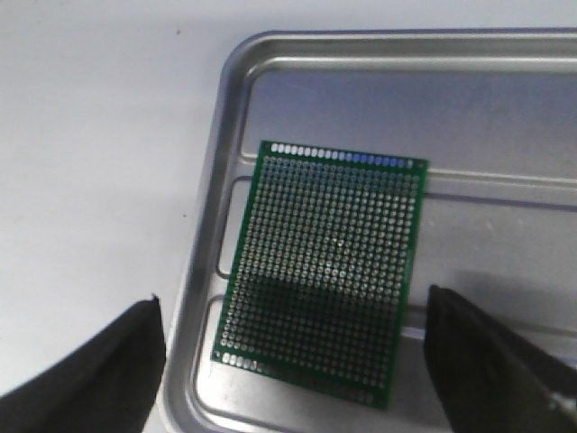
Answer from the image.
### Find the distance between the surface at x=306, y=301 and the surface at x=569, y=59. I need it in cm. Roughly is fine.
12 cm

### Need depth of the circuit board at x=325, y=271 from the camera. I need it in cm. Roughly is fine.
15 cm

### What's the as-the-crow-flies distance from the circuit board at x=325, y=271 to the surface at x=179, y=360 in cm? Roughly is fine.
6 cm

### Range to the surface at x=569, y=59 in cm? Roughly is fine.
15 cm

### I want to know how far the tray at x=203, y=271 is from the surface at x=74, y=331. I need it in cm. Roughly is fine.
6 cm

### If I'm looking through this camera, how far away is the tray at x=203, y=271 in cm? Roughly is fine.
16 cm

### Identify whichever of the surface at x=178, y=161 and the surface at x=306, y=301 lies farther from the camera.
the surface at x=178, y=161

